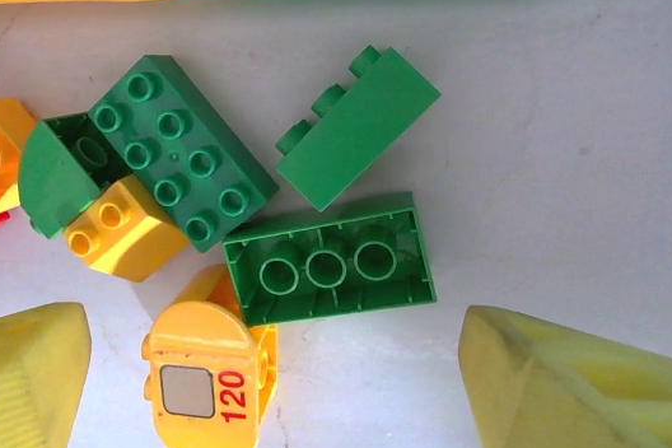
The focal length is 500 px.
<question>If a sideways scanning beam hits the studded green brick seen at <183, 152> after the upside-down green brick seen at <330, 266>, is it travelling toward the left or right?
A) right B) left</question>
<answer>B</answer>
<question>Is it untrue that the studded green brick seen at <183, 152> is not right of the upside-down green brick seen at <330, 266>?
A) yes B) no</question>
<answer>B</answer>
